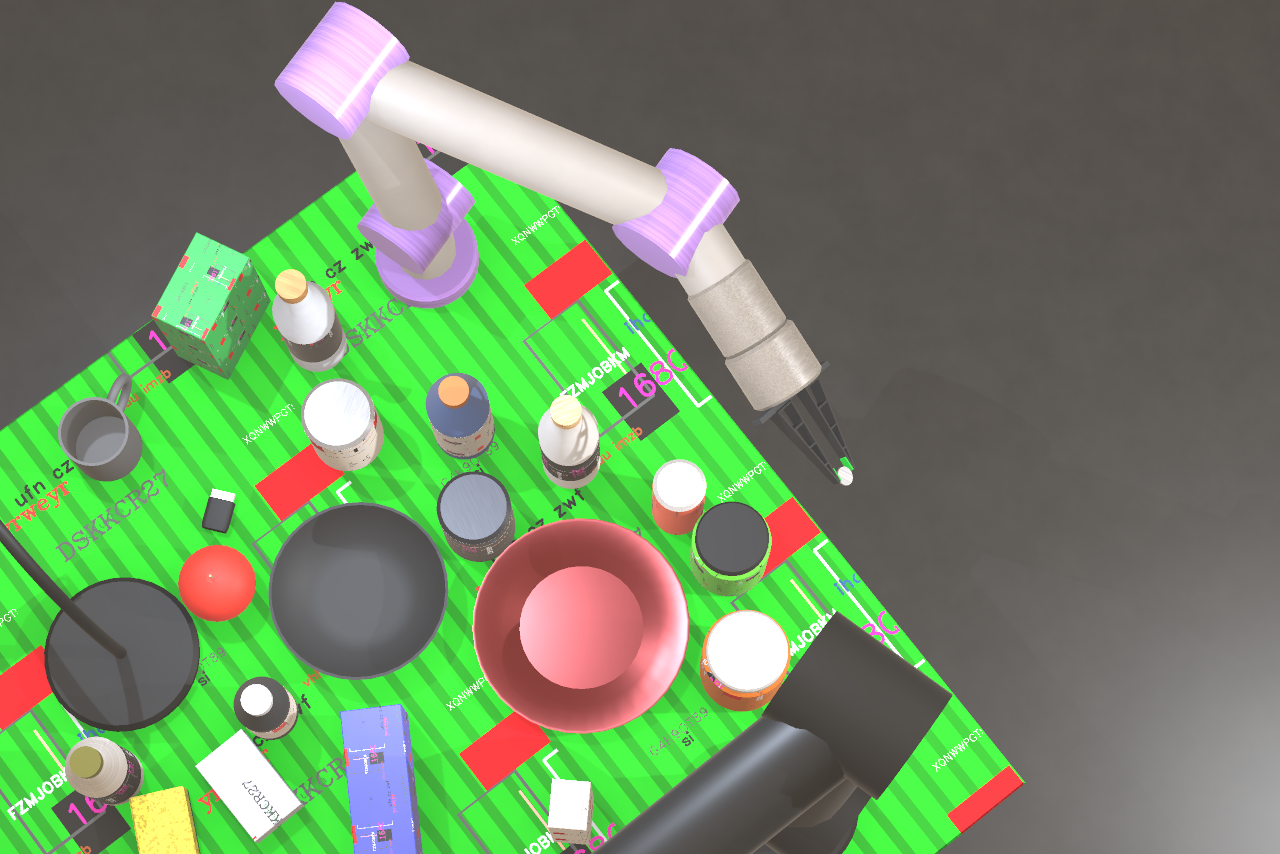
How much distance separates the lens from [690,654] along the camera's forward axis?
275.8 cm

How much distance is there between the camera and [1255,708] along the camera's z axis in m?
3.365

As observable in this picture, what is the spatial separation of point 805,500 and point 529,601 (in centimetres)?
73.7

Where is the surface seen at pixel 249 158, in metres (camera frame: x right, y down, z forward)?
(-0.509, -0.350, 3.521)

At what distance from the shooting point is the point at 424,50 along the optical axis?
3.554m

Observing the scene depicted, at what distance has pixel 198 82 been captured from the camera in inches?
139.51

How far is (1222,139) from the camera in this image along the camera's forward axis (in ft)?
11.577

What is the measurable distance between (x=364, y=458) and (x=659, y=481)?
319 millimetres

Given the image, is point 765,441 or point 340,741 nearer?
point 340,741

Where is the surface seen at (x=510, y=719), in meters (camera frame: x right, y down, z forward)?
(-0.132, 0.297, 2.743)

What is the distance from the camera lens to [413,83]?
236.0 cm

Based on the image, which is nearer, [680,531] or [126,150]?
[680,531]

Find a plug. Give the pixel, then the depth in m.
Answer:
(219, 511), 2.774 m

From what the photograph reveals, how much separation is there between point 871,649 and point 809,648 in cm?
5.5

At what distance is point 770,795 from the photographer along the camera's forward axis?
223.4cm

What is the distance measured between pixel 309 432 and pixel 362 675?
250 mm

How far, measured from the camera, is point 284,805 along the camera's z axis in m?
2.696

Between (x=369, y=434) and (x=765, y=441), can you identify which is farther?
(x=765, y=441)
